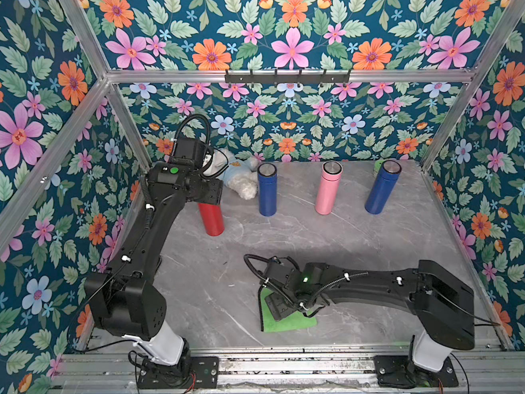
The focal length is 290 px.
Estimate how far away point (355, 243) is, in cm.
99.1
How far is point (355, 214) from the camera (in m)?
1.07
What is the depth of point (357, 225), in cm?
104.6
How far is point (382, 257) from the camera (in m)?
0.96
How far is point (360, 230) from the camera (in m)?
1.03
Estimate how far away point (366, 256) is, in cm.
96.2
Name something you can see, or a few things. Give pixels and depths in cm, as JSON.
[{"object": "pink thermos", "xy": [328, 185], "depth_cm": 95.0}, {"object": "blue thermos", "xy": [383, 185], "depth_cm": 97.7}, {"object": "dark blue thermos", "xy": [267, 185], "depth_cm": 94.8}]
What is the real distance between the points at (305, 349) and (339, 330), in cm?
10.7
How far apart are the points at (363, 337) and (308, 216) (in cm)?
41.9
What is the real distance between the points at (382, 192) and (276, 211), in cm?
37.6
